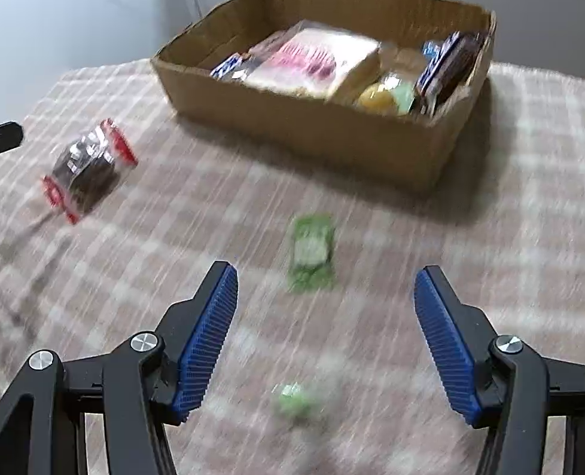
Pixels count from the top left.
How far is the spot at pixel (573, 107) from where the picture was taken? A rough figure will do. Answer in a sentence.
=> Relative to the camera, the spot at pixel (573, 107) sits at a depth of 23 centimeters.
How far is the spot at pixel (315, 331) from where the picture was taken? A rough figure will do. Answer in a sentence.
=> Relative to the camera, the spot at pixel (315, 331) sits at a depth of 19 centimeters.
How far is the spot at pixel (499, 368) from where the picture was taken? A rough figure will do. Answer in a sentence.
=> Relative to the camera, the spot at pixel (499, 368) sits at a depth of 7 centimeters.
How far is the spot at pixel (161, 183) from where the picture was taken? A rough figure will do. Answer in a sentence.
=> Relative to the camera, the spot at pixel (161, 183) sits at a depth of 28 centimeters.
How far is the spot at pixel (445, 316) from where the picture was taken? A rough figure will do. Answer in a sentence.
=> Relative to the camera, the spot at pixel (445, 316) sits at a depth of 9 centimeters.
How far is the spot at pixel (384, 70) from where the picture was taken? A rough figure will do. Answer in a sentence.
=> Relative to the camera, the spot at pixel (384, 70) sits at a depth of 29 centimeters.
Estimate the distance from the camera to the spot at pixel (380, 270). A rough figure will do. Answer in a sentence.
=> The spot at pixel (380, 270) has a depth from the camera of 20 centimeters.
